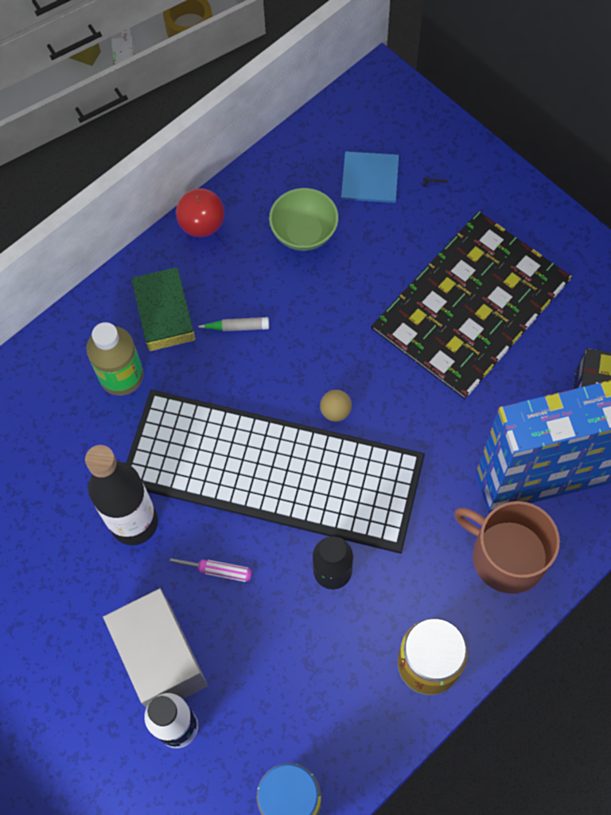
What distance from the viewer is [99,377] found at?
4.816ft

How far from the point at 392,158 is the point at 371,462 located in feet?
1.485

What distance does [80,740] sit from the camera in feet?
4.386

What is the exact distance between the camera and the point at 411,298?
5.029 feet

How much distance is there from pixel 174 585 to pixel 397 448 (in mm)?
320

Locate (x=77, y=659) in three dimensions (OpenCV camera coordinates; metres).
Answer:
(-0.268, 0.297, 1.372)

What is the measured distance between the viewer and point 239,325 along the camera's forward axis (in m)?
1.518

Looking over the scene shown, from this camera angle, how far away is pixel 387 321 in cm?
152.1

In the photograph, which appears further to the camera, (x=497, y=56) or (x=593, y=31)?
(x=497, y=56)

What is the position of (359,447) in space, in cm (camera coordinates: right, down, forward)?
(6.7, 5.0, 144.7)

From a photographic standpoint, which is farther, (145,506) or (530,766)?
(530,766)

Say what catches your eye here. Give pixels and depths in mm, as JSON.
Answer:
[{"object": "mug", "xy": [511, 545], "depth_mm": 1410}, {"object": "ball", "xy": [336, 405], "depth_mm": 1446}]

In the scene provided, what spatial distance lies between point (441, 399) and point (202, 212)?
398 millimetres

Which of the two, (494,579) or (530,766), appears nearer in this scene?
(494,579)

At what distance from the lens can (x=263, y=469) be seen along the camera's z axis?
143.9 centimetres

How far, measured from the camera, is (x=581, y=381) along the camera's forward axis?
4.651 feet

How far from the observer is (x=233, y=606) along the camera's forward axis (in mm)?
1392

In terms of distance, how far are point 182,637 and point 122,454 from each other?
0.283 meters
